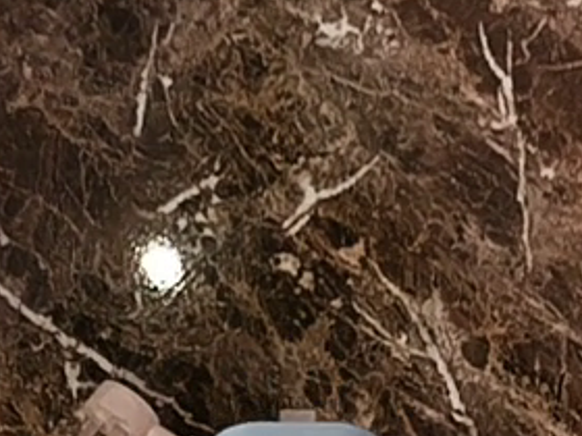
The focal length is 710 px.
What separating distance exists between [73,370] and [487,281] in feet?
0.748

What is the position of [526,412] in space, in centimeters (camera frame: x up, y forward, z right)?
(-9.9, 34.4, 12.1)

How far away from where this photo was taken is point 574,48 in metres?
0.435

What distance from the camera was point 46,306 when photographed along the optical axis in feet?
1.249

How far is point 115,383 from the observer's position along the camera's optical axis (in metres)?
0.331

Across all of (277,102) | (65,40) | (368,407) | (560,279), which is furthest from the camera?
(65,40)

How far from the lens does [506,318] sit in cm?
36.5

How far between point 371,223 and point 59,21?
25.9cm

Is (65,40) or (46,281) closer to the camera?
(46,281)

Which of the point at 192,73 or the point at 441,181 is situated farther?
the point at 192,73

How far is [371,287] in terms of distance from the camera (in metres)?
0.376

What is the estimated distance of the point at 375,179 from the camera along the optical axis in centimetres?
40.3

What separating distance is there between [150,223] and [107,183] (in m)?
0.039

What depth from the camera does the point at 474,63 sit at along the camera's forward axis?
0.433 m

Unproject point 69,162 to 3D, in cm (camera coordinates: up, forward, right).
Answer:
(3.4, 41.8, -13.4)

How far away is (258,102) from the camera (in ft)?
1.404

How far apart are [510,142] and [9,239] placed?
302mm

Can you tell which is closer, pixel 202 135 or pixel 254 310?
pixel 254 310

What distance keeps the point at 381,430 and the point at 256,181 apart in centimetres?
15.5

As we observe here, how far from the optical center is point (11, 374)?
1.197ft

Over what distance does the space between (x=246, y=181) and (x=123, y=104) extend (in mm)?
97

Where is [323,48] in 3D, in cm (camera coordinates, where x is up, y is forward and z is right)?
(10.7, 44.2, 2.0)

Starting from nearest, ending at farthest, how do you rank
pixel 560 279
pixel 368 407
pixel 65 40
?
pixel 368 407
pixel 560 279
pixel 65 40
